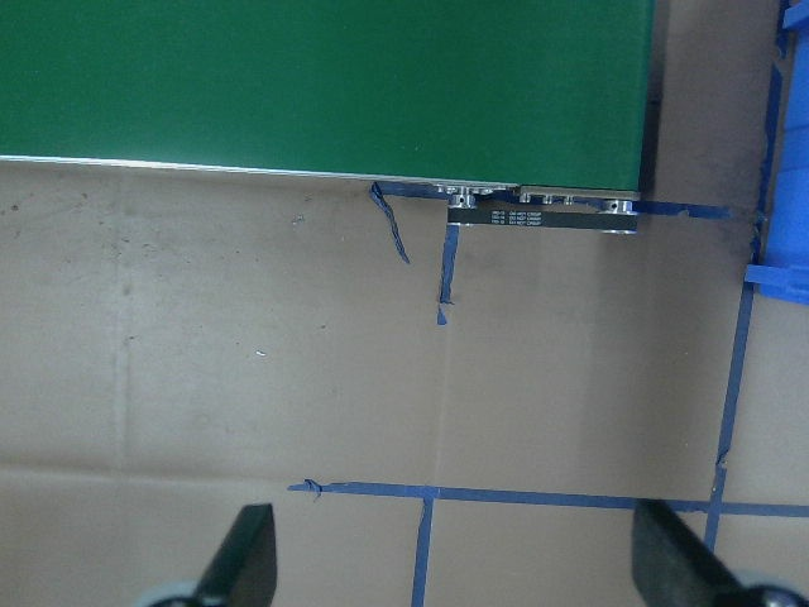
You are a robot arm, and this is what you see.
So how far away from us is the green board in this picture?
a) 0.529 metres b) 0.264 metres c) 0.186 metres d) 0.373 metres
d
